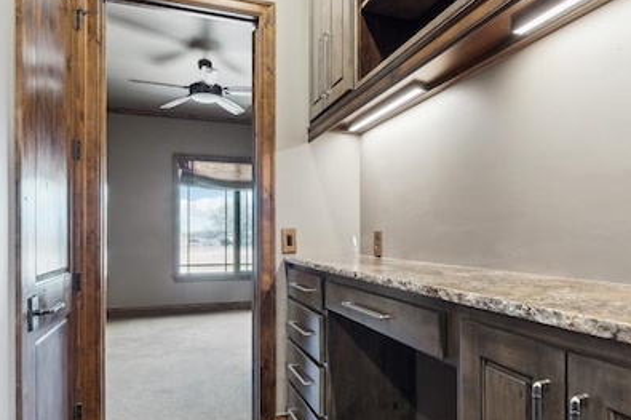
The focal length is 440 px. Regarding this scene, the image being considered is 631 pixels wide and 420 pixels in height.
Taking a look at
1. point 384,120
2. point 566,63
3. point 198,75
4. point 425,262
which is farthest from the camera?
point 198,75

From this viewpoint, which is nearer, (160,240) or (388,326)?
(388,326)

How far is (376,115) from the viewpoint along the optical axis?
2.19 meters

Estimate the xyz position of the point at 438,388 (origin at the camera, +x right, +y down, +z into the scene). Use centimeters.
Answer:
(51, 73, 176)

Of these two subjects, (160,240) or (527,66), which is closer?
(527,66)

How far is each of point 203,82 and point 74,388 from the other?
3.05 metres

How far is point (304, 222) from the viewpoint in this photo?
8.19 ft

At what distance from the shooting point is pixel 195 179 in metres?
6.21

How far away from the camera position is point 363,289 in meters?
1.44

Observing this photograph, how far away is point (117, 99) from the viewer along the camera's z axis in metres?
5.56

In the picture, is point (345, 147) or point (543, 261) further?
point (345, 147)

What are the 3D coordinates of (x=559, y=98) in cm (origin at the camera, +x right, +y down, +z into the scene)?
(72, -33, 127)

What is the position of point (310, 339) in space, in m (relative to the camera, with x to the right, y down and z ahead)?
(-0.02, 0.58, 1.95)

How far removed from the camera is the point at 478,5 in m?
1.14

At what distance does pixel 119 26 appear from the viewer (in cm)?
358

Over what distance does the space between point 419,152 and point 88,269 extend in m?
1.65

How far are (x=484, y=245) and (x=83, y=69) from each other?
1.96 metres

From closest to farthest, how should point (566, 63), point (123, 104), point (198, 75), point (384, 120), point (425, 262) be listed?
point (566, 63) → point (425, 262) → point (384, 120) → point (198, 75) → point (123, 104)

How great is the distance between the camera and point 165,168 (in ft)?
19.8

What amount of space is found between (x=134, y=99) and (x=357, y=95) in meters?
4.48

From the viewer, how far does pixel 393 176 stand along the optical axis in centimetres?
221

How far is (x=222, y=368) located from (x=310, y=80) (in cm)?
243

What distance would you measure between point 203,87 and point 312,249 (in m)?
2.43
